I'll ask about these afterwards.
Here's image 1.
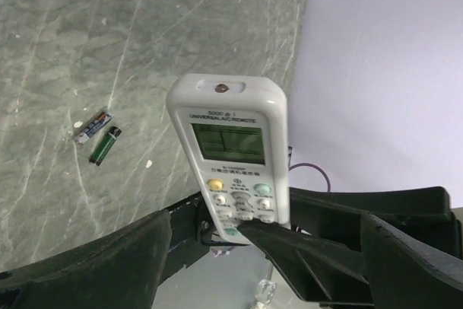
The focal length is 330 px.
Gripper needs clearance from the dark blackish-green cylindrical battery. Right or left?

Right

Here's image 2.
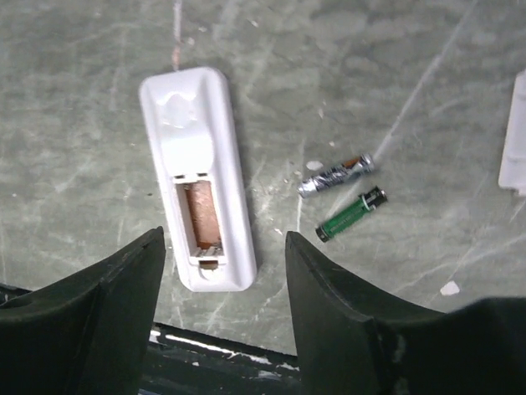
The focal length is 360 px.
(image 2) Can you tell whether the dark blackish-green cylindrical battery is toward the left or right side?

Right

